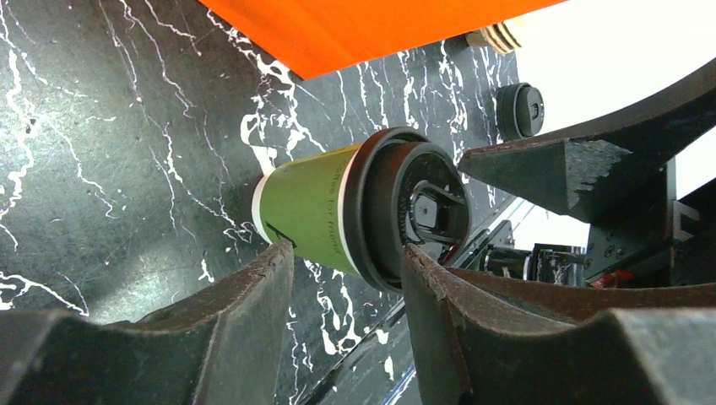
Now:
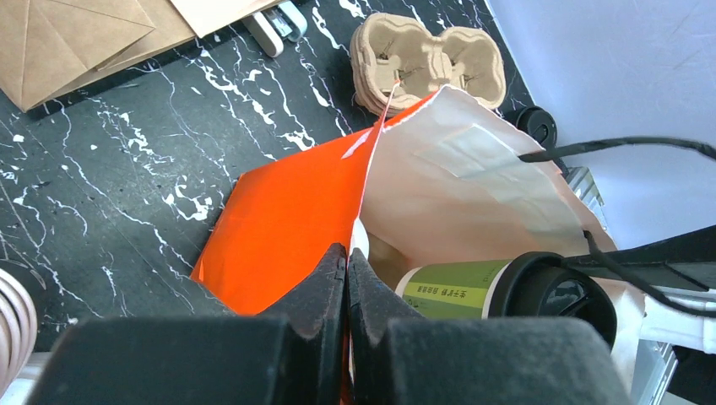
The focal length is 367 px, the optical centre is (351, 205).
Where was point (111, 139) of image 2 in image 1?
out of view
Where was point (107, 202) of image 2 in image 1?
out of view
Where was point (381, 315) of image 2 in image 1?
on the gripper
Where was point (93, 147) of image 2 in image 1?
out of view
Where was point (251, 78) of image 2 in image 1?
out of view
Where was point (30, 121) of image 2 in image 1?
out of view
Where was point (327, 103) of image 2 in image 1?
out of view
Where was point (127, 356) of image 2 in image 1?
on the gripper
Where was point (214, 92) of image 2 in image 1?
out of view
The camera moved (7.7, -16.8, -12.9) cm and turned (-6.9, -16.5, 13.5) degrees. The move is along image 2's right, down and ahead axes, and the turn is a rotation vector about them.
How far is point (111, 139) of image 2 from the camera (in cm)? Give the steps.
In image 1: out of view, so can't triangulate
Depth ≈ 31.6 cm
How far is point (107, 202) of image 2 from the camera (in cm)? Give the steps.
In image 1: out of view, so can't triangulate
Depth ≈ 31.3 cm
